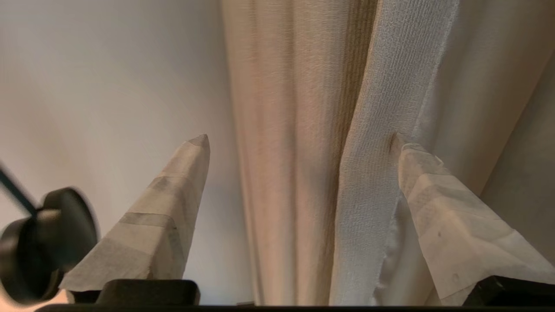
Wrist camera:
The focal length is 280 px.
The camera sees the point at (40, 279) at a depth of 14.8 inches.
Measured from the camera, the point at (40, 295) is 14.7 inches away.
The distance of the point at (40, 279) from the point at (40, 295) is about 0.8 inches.
